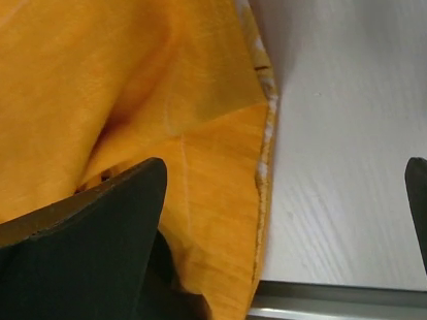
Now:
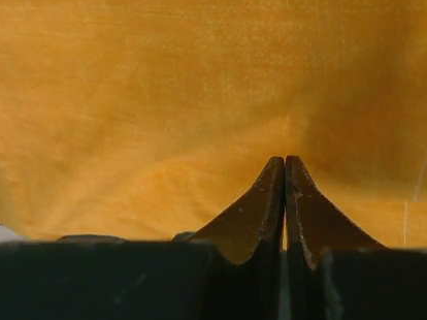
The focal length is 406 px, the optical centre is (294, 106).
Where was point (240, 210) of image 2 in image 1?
on the gripper
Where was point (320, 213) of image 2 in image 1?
on the gripper
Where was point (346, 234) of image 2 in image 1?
on the gripper
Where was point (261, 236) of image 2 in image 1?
on the gripper
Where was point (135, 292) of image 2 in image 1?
on the gripper
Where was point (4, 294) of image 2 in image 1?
on the gripper
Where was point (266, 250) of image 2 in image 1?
on the gripper
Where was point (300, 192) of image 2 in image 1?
on the gripper
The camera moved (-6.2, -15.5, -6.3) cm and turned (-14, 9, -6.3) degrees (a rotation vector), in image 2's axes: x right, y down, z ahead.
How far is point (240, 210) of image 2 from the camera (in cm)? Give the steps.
In image 1: it moves with the camera, so can't triangulate
Depth ~ 9.3 cm
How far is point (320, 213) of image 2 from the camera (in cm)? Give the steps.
In image 1: it moves with the camera, so can't triangulate
Depth ~ 9.2 cm
